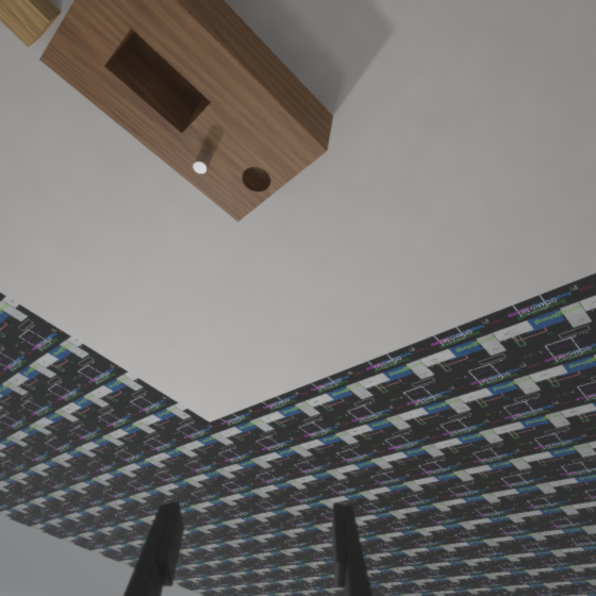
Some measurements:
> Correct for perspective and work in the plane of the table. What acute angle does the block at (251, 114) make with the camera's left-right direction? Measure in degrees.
roughly 45°
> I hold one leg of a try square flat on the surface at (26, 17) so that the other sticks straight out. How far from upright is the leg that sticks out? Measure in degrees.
roughly 0°
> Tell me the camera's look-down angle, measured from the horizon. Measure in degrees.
roughly 43°
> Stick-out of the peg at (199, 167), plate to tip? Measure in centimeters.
roughly 1.6 cm
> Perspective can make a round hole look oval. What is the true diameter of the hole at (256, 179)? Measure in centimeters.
roughly 2.2 cm
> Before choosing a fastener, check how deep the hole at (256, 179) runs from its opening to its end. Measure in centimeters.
roughly 1.5 cm
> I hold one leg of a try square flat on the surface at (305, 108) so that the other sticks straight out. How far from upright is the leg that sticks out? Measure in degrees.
roughly 90°
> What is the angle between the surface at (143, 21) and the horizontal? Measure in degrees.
roughly 0°
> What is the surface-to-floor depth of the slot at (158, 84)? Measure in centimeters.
roughly 4.6 cm
